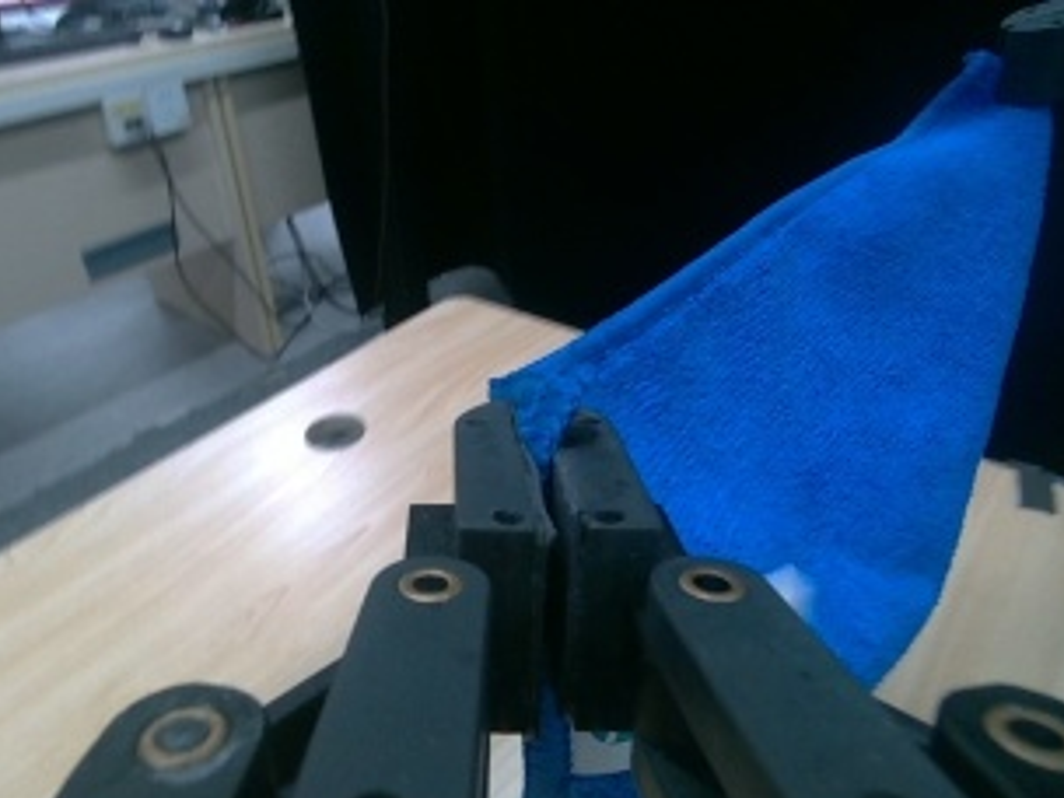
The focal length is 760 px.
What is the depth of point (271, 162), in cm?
175.4
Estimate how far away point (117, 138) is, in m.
1.483
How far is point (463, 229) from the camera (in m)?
1.722
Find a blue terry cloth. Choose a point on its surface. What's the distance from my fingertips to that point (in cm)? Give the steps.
Where the fingertips would meet: at (518, 463), depth ≈ 11.2 cm
Blue terry cloth: at (789, 376), depth ≈ 18.3 cm
Forward = object depth − fingertip depth = 18.3 − 11.2 = 7.1 cm
Right of the fingertips ≈ 7.2 cm
Down from the fingertips ≈ -1.7 cm
Total distance = √(forward² + right² + down²) = √(7.1² + 7.2² + (-1.7)²) = 10.3 cm
